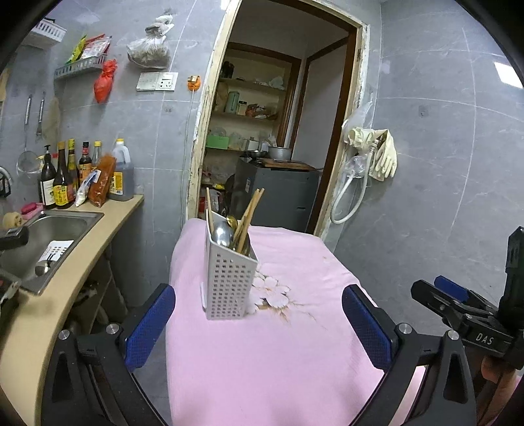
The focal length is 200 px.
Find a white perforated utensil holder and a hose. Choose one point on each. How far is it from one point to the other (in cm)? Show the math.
White perforated utensil holder: at (230, 269), depth ≈ 28.6 cm
Hose: at (373, 145), depth ≈ 75.2 cm
Gap across the image ≈ 71.2 cm
Depth gap = 75.2 - 28.6 = 46.6 cm
Total distance = √(gap across the image² + depth gap²) = √(71.2² + 46.6²) = 85.1 cm
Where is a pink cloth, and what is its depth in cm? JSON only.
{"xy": [293, 366], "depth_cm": 27.0}
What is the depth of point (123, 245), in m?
0.851
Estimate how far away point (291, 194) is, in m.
1.375
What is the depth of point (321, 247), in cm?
67.3
